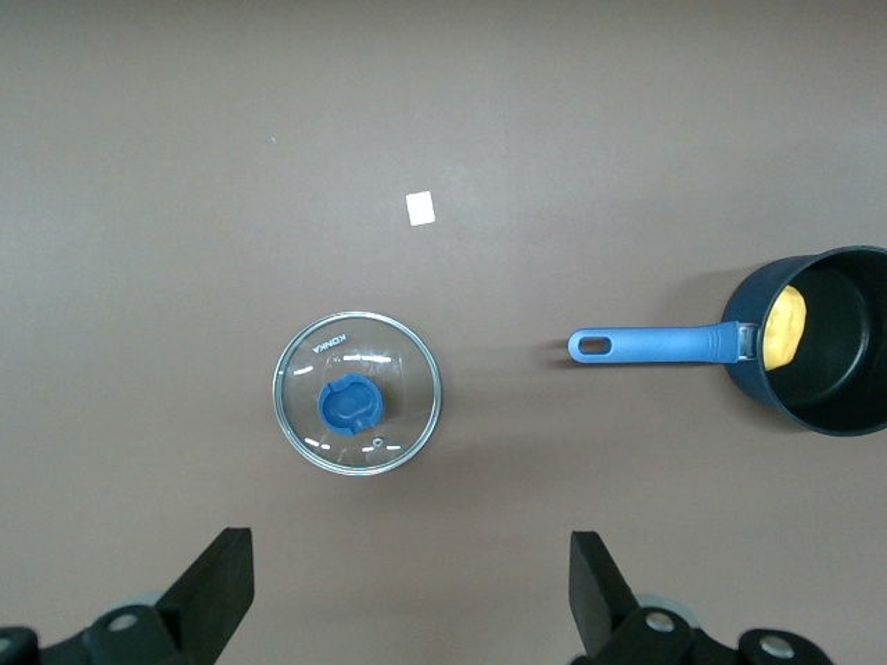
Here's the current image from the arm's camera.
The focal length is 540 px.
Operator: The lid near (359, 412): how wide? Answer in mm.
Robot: 171 millimetres
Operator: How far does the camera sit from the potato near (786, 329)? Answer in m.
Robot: 0.505 metres
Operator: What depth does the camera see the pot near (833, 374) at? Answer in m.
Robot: 0.544 metres
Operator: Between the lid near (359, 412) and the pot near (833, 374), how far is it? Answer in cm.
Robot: 48.0 centimetres
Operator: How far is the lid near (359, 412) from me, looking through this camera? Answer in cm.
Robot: 50.5 centimetres
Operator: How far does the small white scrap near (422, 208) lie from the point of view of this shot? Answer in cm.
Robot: 53.8 centimetres
